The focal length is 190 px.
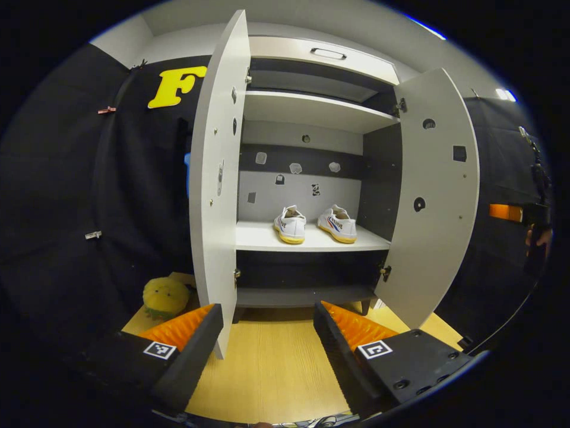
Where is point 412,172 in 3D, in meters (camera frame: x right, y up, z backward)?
(0.353, 0.130, -0.425)

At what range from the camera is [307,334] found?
479mm

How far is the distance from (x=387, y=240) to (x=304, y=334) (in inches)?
16.70

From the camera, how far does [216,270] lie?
261mm

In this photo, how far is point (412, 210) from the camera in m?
0.426

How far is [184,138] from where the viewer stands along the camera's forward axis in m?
0.683

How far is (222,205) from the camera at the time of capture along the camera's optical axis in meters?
0.294

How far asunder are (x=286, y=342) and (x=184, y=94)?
120.2cm

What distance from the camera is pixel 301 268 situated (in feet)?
2.319

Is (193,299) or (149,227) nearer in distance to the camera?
(193,299)

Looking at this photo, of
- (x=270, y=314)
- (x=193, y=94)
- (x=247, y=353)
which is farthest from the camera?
(x=193, y=94)

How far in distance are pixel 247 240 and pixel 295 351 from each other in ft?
1.300

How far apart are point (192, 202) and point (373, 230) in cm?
61.6

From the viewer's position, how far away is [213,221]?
0.240 m

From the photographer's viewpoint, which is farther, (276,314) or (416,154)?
(276,314)

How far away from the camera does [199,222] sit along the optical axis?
0.191 meters

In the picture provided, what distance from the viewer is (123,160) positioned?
62.1cm

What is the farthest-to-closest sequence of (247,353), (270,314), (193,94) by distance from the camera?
(193,94)
(270,314)
(247,353)

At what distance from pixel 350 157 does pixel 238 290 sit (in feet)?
2.348

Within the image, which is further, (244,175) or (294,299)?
(244,175)

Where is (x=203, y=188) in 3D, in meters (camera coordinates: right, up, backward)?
(-0.087, 0.032, -0.190)

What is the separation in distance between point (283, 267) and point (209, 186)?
0.572 metres

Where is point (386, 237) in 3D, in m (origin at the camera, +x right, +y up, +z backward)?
(0.331, -0.083, -0.547)
